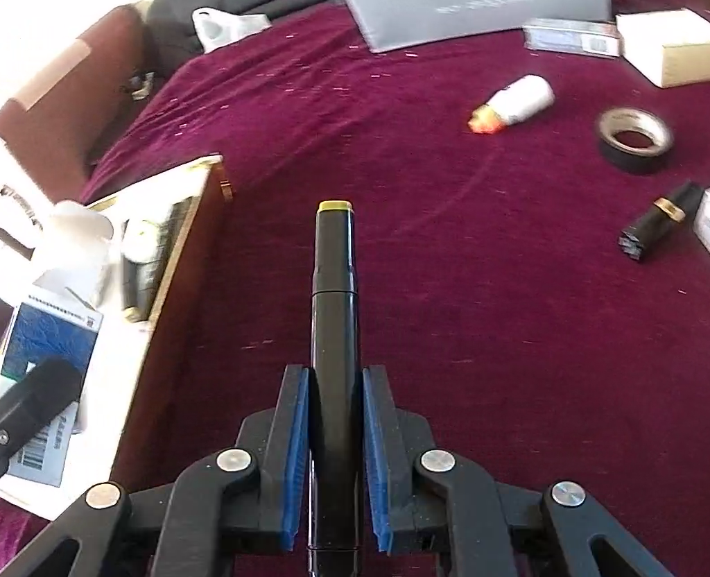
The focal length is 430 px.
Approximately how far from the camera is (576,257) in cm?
22.5

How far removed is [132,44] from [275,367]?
180.0 centimetres

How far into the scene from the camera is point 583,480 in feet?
0.53

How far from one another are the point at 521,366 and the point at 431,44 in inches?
15.10

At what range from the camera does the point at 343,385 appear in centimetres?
11.4

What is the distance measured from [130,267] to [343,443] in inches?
12.60

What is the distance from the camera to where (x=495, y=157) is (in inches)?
11.47

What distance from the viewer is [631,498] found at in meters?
0.15

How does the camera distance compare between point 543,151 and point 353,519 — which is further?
point 543,151

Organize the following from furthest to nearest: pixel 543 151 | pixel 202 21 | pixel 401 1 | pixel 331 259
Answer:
pixel 202 21 → pixel 401 1 → pixel 543 151 → pixel 331 259

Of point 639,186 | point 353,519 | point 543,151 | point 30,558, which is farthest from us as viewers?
point 543,151

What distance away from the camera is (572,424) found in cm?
17.8

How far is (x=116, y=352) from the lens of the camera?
1.012 feet

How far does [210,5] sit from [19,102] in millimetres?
774

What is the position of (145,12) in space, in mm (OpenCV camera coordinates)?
(-930, -1242, 1464)

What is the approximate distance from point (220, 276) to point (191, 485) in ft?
0.87

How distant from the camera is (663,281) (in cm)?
19.6

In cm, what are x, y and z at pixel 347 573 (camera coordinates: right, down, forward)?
(-0.1, 7.3, 9.2)

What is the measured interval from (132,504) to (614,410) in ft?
0.65

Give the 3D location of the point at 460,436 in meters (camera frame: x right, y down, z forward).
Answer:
(0.052, 0.072, 0.195)

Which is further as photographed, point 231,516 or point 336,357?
point 336,357

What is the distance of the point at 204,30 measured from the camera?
1137 mm

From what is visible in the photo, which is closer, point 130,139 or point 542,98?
point 542,98
